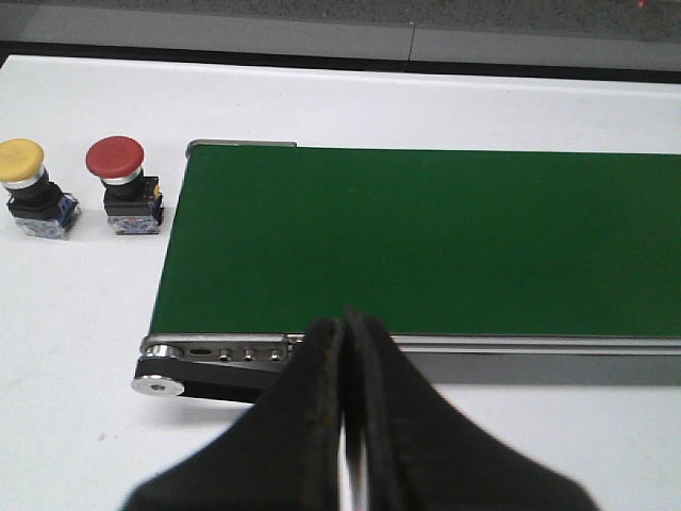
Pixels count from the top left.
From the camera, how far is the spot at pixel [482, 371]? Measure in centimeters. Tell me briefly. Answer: Estimated at 36.1 centimetres.
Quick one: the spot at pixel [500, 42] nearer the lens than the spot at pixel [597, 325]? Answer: No.
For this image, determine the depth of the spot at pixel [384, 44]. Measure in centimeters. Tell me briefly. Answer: Around 53.5 centimetres.
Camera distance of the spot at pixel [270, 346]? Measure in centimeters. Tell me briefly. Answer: Looks like 29.1 centimetres.
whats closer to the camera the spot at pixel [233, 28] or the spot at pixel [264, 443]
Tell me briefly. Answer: Looks like the spot at pixel [264, 443].
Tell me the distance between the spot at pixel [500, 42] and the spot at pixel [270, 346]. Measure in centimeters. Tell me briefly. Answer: About 40.2 centimetres, straight-line.
